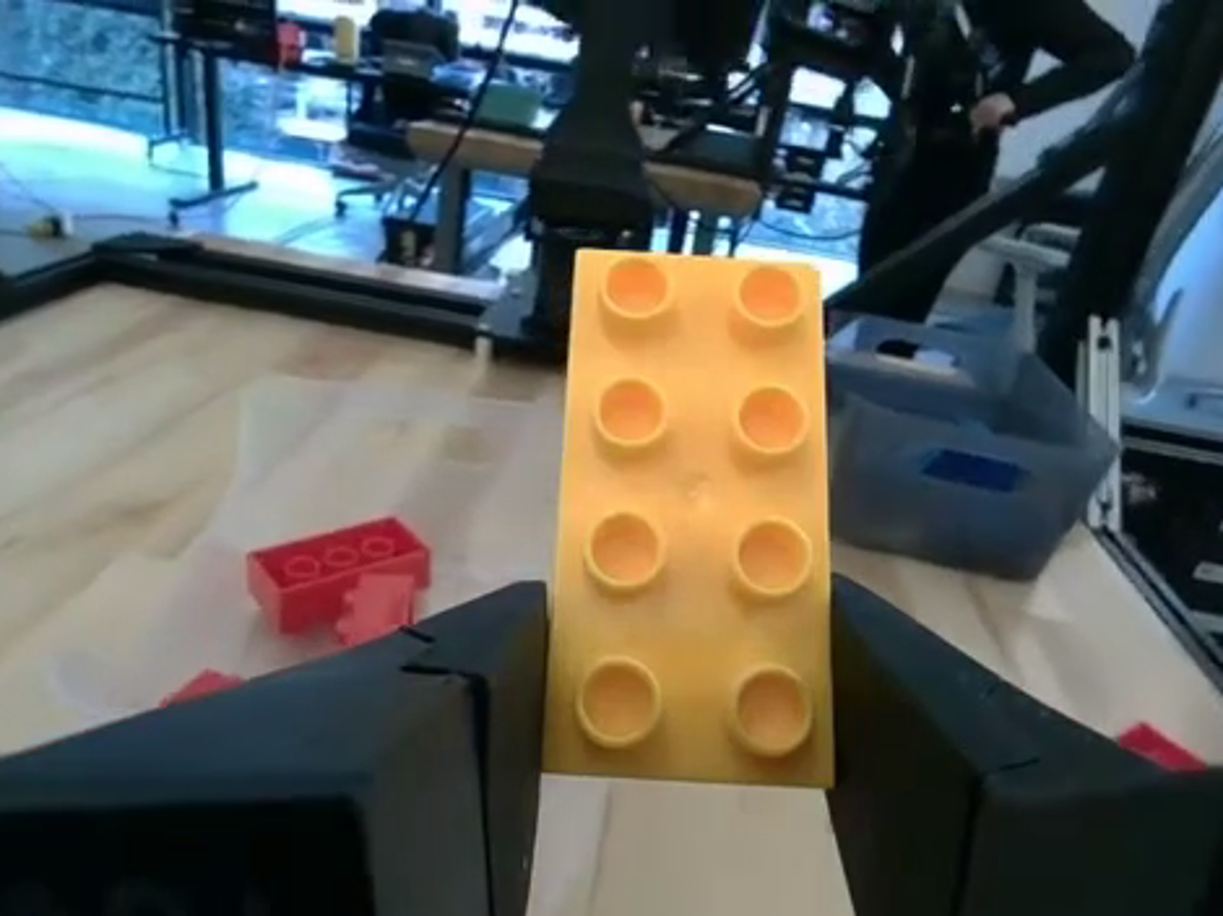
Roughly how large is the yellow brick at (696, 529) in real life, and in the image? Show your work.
Physical size ≈ 6.2 cm
Opposite edges: (686, 780), (708, 260)
Size in pixels = √((708 − 686)² + (780 − 260)²) = 520 px
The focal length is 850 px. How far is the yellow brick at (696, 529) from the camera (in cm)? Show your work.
Depth = focal length × physical size ÷ size in pixels = 850 × 6.2 ÷ 520 = 10.1 cm
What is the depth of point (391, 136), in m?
3.56
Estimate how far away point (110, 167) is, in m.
4.15
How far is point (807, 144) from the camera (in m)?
2.48
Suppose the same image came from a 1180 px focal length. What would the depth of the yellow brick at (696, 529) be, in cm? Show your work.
Depth = focal length × physical size ÷ size in pixels = 1180 × 6.2 ÷ 520 = 14.1 cm
